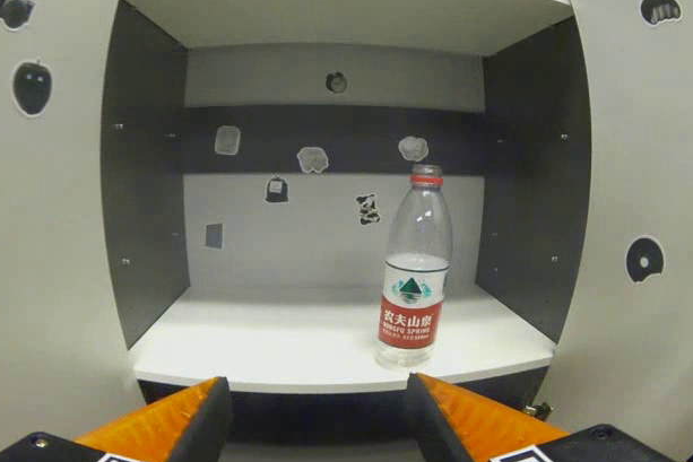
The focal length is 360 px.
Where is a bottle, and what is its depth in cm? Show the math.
Position in the image: (419, 243)
Opposite edges: (385, 260), (447, 271)
Size in pixels = √((447 − 385)² + (271 − 260)²) = 63 px
True size ≈ 5.7 cm
Depth = focal length × true size / size in pixels = 360 × 5.7 / 63 = 32.6 cm
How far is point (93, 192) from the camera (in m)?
0.257
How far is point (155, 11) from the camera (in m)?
0.344
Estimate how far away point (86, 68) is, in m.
0.226
